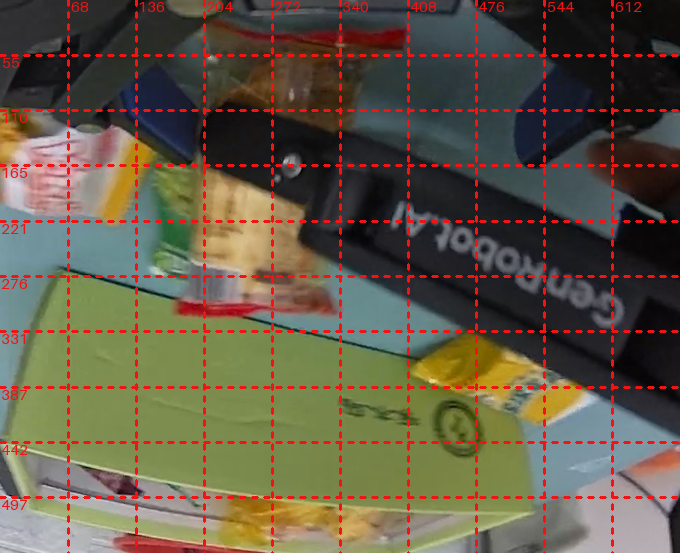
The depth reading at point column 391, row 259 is 78 mm.
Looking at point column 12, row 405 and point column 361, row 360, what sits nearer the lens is point column 12, row 405.
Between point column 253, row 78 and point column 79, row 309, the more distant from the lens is point column 79, row 309.
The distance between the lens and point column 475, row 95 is 173 mm.
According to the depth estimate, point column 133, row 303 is 245 mm from the camera.
